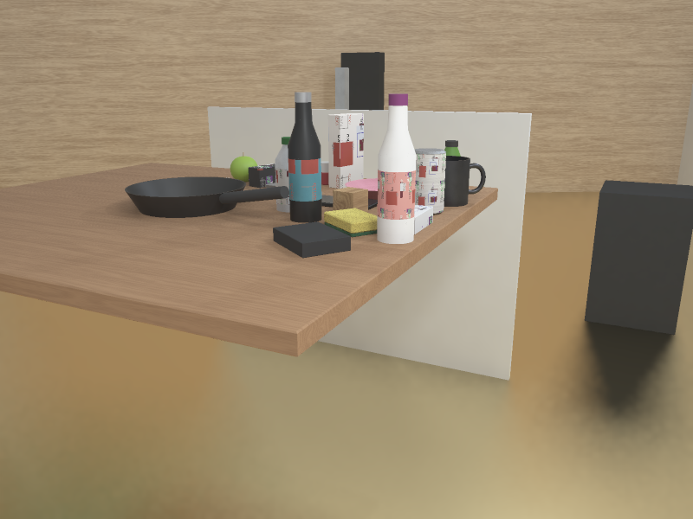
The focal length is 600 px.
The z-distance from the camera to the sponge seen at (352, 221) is 100 centimetres.
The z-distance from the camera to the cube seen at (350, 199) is 113 centimetres.
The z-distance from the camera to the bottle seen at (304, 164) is 107 centimetres.
